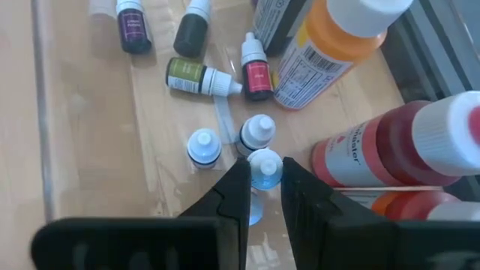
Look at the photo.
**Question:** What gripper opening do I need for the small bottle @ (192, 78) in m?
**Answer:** 0.017 m

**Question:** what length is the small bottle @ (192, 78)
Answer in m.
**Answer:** 0.050 m

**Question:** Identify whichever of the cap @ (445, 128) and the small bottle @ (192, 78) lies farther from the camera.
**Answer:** the small bottle

